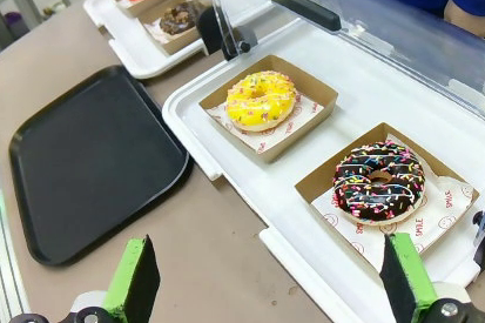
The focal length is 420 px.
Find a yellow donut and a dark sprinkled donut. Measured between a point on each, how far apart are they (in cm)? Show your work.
Yellow donut: at (261, 101), depth ≈ 54.1 cm
Dark sprinkled donut: at (378, 181), depth ≈ 42.2 cm
Gap in the image plane ≈ 15.3 cm
Depth gap = 54.1 − 42.2 = 11.9 cm
Straight-line distance = √(gap in the image plane² + depth gap²) = √(15.3² + 11.9²) = 19.4 cm
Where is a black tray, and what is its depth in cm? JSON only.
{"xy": [96, 157], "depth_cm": 58.2}
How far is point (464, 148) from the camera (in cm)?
46.5
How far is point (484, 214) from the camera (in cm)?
31.8
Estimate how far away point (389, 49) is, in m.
0.336
